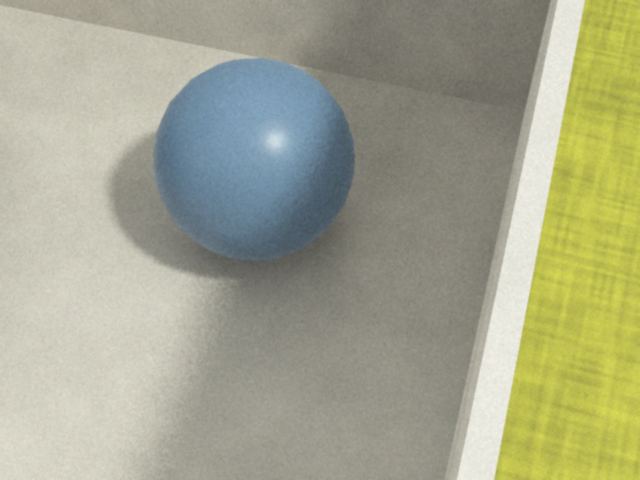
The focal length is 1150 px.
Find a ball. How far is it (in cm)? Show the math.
Pixel: (254, 159)
Edge pixels: (153, 159), (354, 159)
Apparent size = 354 − 153 = 201 px
Physical size ≈ 6.4 cm
Depth = focal length × physical size / apparent size = 1150 × 6.4 / 201 = 36.6 cm
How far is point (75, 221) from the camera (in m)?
0.405
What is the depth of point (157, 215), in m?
0.408
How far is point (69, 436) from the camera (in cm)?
35.5
